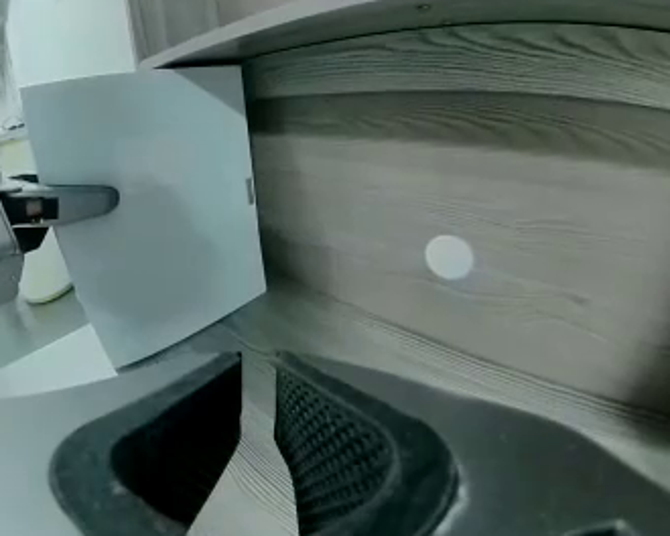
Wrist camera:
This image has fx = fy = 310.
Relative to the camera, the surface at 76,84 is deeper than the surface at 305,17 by 3.1 centimetres.
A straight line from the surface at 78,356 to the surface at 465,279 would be 48.2 centimetres long.
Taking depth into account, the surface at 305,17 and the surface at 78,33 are 108.1 centimetres apart.
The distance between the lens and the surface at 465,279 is 33.2 centimetres.
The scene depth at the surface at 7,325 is 94.0 centimetres.
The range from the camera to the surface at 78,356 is 32.0 centimetres.
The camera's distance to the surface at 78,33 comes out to 57.7 centimetres.
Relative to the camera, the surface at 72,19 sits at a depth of 56.1 centimetres.
